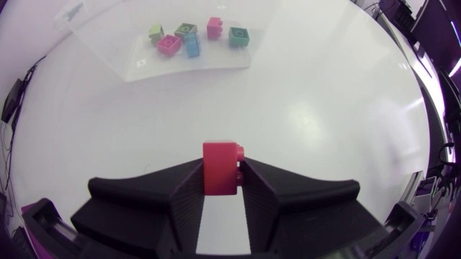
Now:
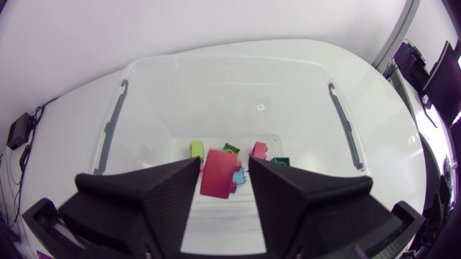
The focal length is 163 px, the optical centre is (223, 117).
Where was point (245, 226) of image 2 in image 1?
[202, 94]
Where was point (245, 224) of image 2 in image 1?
[202, 92]
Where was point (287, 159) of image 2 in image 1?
[245, 30]
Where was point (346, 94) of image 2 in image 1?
[316, 7]
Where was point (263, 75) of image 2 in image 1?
out of view
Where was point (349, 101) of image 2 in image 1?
[320, 11]
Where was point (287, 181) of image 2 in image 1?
on the gripper
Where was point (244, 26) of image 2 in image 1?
out of view
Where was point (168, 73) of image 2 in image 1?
out of view
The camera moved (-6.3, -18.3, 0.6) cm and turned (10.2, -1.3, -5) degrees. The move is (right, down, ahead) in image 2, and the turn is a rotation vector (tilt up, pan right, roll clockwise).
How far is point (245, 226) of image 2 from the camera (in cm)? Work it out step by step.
Match in image 1: (202, 94)
Lens distortion: too large to triangulate
Depth by eye ≈ 23.7 cm
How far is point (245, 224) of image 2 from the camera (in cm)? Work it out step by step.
Match in image 1: (202, 92)
Lens distortion: too large to triangulate
Depth by eye ≈ 24.0 cm
